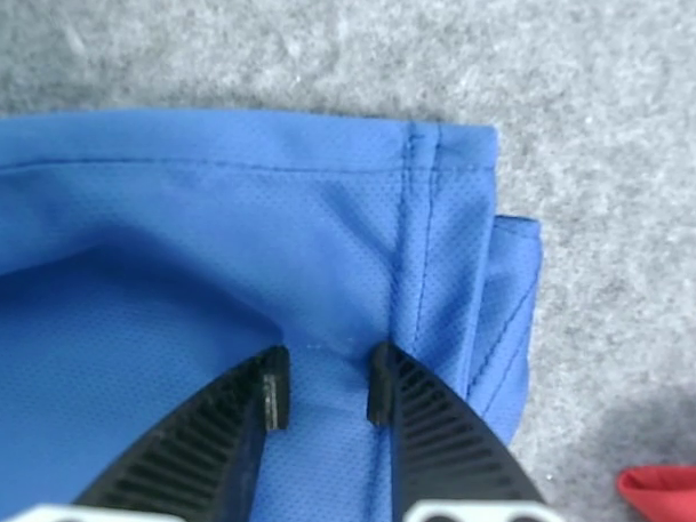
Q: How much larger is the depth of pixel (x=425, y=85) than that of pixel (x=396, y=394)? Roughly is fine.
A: about 2 centimetres
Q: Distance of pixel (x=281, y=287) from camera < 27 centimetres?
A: yes
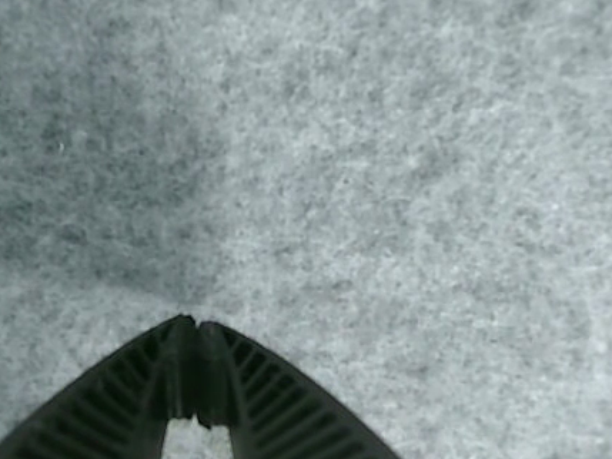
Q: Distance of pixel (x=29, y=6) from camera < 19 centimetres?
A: yes
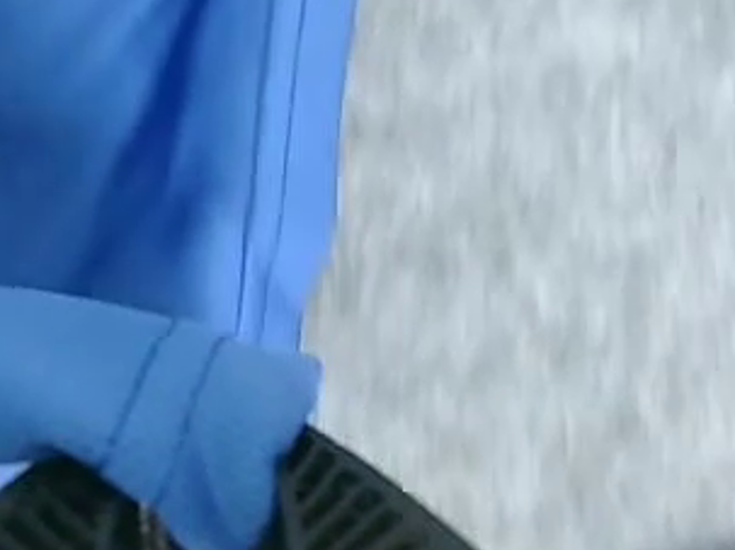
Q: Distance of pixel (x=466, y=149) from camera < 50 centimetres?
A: yes
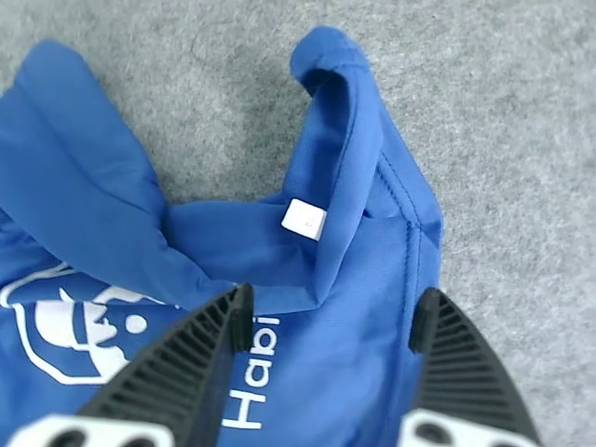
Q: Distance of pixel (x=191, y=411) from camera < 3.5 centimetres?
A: no
